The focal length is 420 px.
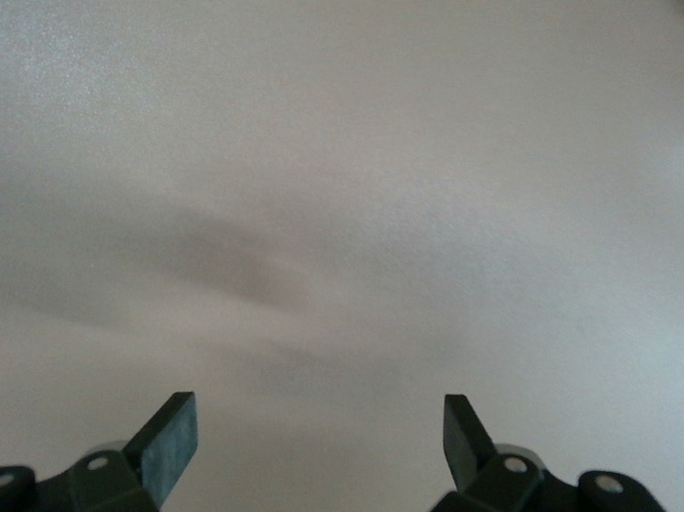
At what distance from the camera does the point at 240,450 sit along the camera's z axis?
23.6 centimetres

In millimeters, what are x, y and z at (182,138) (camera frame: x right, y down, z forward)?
(-72, -53, 190)

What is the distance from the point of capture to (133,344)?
20.8 centimetres

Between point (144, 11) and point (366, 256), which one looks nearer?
point (144, 11)

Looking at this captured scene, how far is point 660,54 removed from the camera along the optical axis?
233 millimetres

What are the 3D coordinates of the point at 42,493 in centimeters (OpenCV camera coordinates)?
(-7.1, 5.7, 10.0)

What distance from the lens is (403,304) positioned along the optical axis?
0.24 meters

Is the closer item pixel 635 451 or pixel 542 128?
pixel 542 128

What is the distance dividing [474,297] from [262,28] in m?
0.18

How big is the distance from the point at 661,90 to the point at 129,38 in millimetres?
280

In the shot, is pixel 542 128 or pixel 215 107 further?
pixel 542 128

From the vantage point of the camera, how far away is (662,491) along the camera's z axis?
32.9 cm

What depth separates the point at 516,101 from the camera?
0.22 m

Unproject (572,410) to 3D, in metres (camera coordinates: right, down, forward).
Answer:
(0.160, 0.107, 0.285)

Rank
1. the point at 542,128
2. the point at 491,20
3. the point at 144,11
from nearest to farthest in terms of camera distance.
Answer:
1. the point at 144,11
2. the point at 491,20
3. the point at 542,128

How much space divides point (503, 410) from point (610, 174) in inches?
6.34

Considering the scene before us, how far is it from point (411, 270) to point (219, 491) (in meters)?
0.17

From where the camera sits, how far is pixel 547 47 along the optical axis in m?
0.22

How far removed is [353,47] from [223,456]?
226 mm

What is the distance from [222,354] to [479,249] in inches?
6.01

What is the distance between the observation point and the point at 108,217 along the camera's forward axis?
0.626ft

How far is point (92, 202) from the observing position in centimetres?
18.8

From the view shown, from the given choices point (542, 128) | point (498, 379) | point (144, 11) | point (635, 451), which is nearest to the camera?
point (144, 11)
